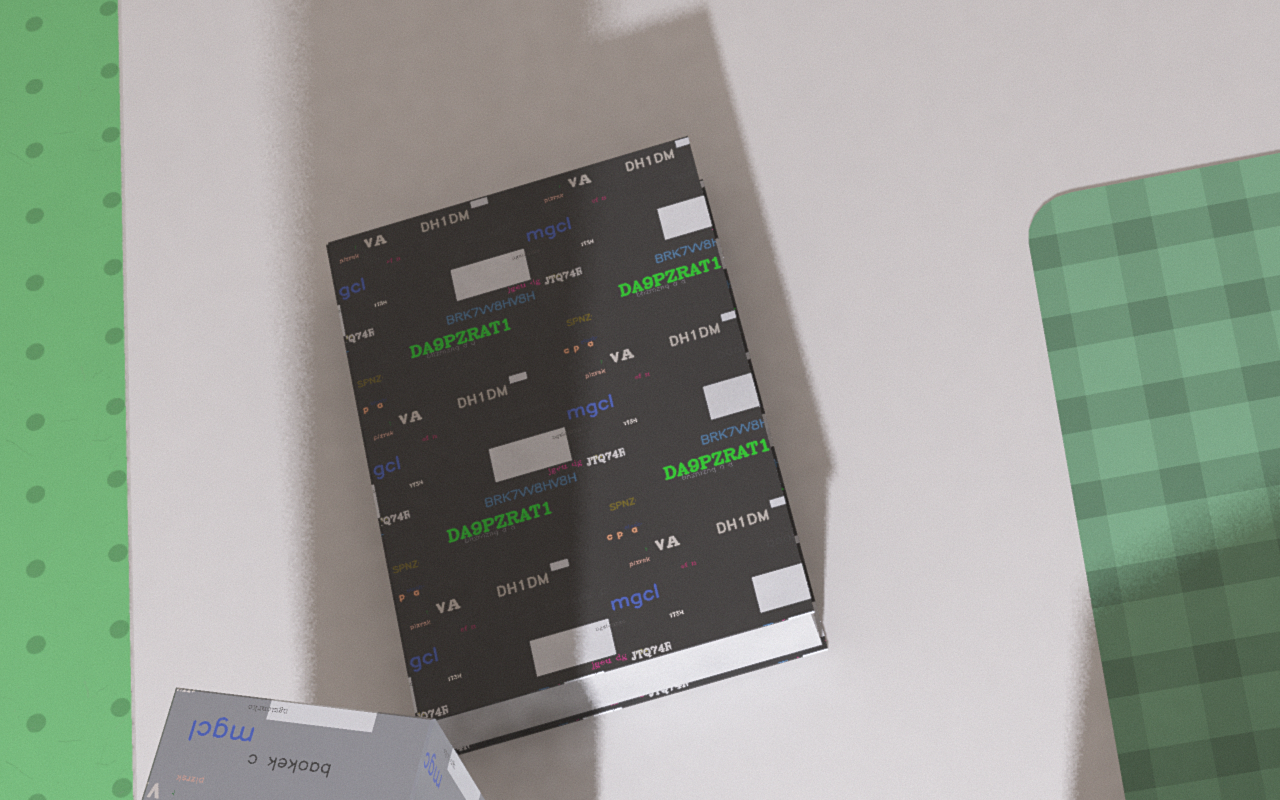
Camera-to-book at pixel (569, 450) range in cm?

110.3

Camera-to-surface at (4, 177) range in cm?

221.4

Camera-to-surface at (906, 246) range in cm?

114.8

Camera-to-surface at (669, 443) range in cm?

109.7

